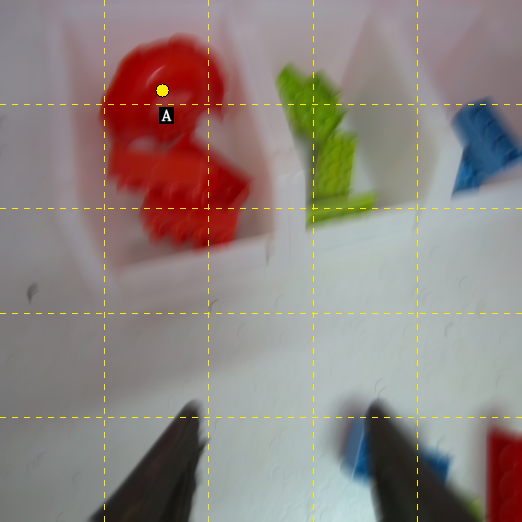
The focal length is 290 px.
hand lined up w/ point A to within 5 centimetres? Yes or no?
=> No
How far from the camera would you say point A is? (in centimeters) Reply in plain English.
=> In this image, the depth of point A is roughly 20.9 centimetres.
